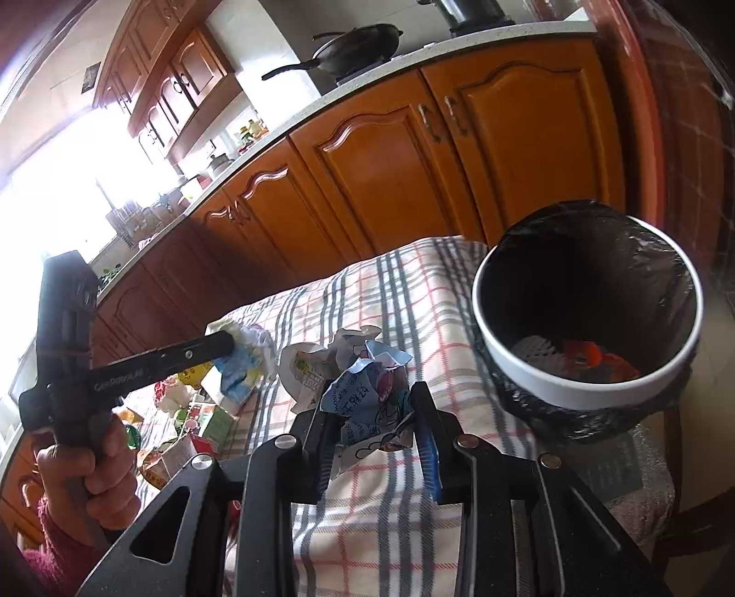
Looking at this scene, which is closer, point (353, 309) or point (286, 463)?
point (286, 463)

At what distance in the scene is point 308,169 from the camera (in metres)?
0.764

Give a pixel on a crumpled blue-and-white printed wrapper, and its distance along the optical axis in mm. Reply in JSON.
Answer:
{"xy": [367, 394], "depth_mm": 101}

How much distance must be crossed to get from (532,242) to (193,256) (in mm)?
1488

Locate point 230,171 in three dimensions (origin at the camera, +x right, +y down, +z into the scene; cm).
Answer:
(-52.9, -52.8, 86.0)

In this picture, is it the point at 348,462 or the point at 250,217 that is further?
the point at 250,217

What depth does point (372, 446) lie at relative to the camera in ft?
0.326

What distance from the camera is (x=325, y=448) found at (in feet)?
0.265

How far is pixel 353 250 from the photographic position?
952 mm

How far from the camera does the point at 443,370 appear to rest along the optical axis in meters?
0.183

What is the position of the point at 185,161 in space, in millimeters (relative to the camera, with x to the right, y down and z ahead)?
(-1409, -1149, 1551)

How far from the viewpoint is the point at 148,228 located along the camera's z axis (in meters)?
1.232

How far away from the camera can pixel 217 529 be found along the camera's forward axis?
4.6cm

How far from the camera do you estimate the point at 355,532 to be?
12.4 cm

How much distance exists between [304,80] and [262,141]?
339mm

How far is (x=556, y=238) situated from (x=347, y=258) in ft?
2.693

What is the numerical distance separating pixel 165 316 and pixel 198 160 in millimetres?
1204

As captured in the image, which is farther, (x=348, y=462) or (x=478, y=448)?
(x=348, y=462)
